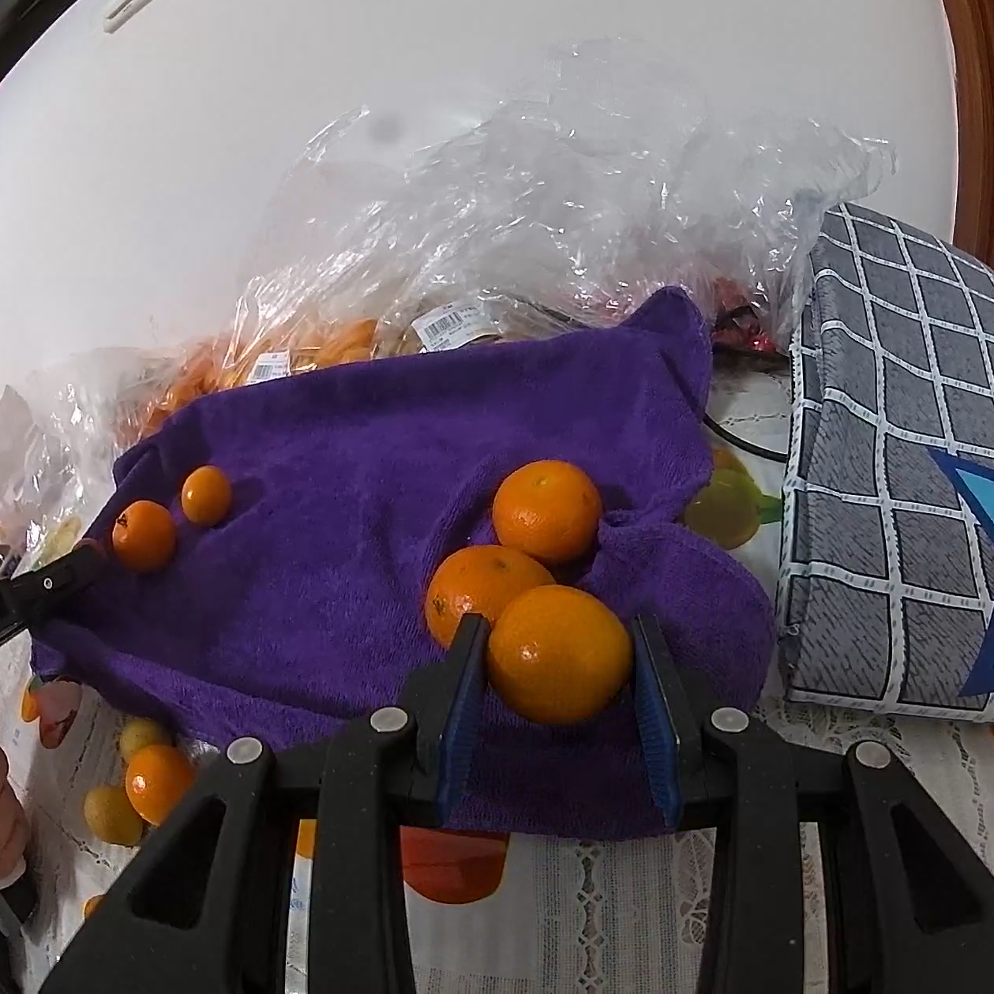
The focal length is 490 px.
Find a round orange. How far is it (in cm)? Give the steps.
Pixel: (476, 579)
Endpoints: (425, 620), (523, 554)
Size in pixels = √((523 - 425)² + (620 - 554)²) = 118 px
Actual size ≈ 3.6 cm
Depth = focal length × actual size / size in pixels = 490 × 3.6 / 118 = 14.9 cm
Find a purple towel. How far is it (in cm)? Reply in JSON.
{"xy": [283, 624], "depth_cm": 17.4}
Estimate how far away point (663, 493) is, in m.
0.158
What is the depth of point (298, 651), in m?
0.163
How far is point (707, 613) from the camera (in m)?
0.118
